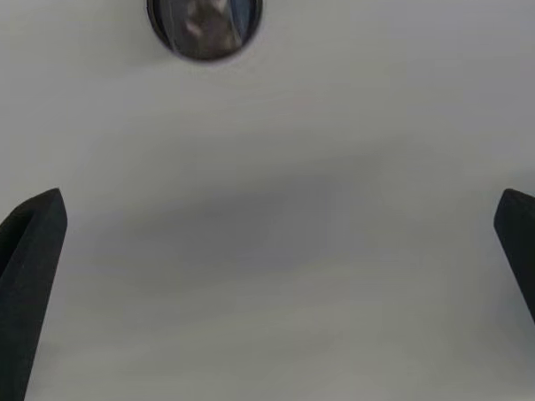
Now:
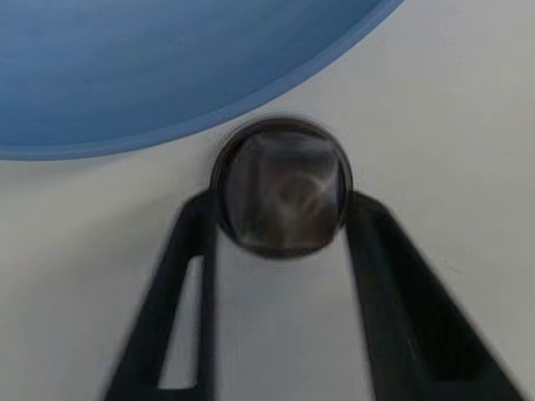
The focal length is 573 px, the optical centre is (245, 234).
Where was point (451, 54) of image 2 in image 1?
out of view
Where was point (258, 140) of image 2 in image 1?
moved
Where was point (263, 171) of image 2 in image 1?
moved
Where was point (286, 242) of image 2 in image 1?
moved
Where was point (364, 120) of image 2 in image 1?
out of view
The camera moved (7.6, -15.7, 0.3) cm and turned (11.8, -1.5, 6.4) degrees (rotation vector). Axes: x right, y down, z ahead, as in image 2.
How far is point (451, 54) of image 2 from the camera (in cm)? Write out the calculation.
In image 1: out of view, so can't triangulate
Estimated depth: about 14.0 cm
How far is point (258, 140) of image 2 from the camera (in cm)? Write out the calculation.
In image 1: it moved, so can't triangulate
Estimated depth: about 12.0 cm
